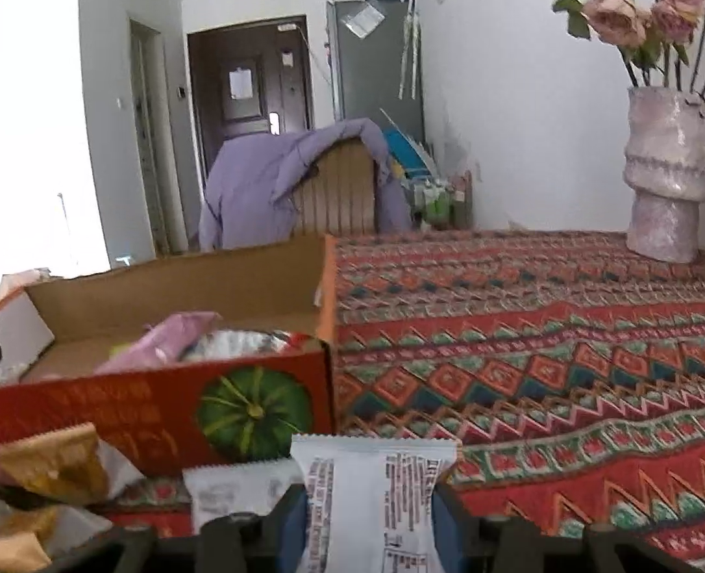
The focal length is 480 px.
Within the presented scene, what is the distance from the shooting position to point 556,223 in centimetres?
123.8

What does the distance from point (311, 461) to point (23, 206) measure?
321.0cm

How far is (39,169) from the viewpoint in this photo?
2.473 meters

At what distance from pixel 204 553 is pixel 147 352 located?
0.202 m

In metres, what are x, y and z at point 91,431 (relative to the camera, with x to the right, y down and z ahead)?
(-0.115, 0.058, 0.182)

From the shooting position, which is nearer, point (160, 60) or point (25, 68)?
point (25, 68)

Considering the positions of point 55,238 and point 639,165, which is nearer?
point 639,165

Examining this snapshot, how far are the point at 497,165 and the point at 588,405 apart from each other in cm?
156.2

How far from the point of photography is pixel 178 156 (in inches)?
162.25

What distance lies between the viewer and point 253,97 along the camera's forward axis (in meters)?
4.520

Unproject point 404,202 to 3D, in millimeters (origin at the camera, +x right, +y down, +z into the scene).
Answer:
(135, -224, 1262)

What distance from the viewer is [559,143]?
1167 millimetres

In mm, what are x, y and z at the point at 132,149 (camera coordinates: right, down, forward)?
(-1573, -1057, 3168)

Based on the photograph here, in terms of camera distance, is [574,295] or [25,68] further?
[25,68]

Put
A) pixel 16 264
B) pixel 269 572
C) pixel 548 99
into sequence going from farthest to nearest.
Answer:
1. pixel 16 264
2. pixel 548 99
3. pixel 269 572

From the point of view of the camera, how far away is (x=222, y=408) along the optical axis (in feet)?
0.731

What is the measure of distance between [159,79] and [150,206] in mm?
1235

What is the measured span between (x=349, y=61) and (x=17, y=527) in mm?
3151

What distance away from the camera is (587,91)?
98.1 centimetres

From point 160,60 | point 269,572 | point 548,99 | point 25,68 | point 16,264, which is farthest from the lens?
point 160,60

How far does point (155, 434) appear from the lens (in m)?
0.227

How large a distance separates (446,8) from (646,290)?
2.125 metres

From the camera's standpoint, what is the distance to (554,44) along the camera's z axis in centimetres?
109.6
